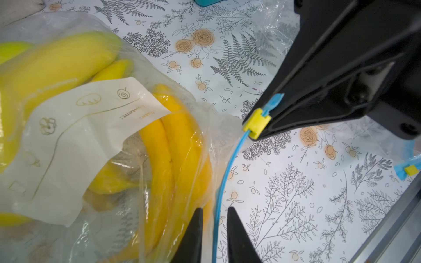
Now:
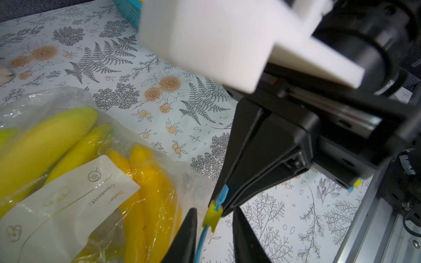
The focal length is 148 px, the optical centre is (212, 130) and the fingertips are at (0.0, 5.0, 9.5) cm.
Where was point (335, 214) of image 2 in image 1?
[369, 203]
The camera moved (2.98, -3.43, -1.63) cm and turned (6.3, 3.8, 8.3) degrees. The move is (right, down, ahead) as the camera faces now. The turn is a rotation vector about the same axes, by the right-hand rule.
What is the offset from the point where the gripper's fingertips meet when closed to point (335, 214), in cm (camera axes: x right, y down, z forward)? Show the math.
In image 1: (369, 203)
Lens distortion: small
Corrected for the turn = (369, 203) rotated by (-6.3, -3.8, -8.3) degrees = (366, 195)
Parallax in x = 366 - 335 = 31 px
Pixels from centre = 366 - 212 = 154 px
Depth = (focal length × move right - pixels from centre × move ahead) / parallax = (148 × 2.98 - 154 × (-1.63)) / 31 = (441.04 - (-251.02)) / 31 = 692.06 / 31 = 22.3 cm
Right of the camera ≈ 18.6 cm
Down from the camera ≈ 11.9 cm
From the fingertips = (right, down, depth) - fingertips = (18.6, 11.9, 22.3) - (0.0, 5.0, 9.5) = (18.6, 6.9, 12.8) cm
Is that point where the fingertips would close? no
